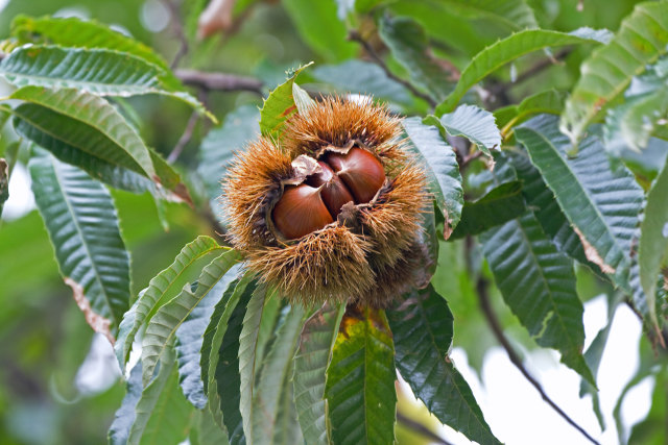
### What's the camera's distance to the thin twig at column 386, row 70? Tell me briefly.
Roughly 0.588 metres.

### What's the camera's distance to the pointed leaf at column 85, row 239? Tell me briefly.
Roughly 0.464 metres.

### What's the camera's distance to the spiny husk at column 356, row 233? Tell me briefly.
Roughly 0.392 metres.

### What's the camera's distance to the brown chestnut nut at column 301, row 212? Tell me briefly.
Roughly 0.394 metres.

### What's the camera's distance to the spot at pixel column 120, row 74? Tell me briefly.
Roughly 0.466 metres.

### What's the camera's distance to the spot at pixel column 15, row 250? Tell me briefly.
Roughly 0.701 metres.

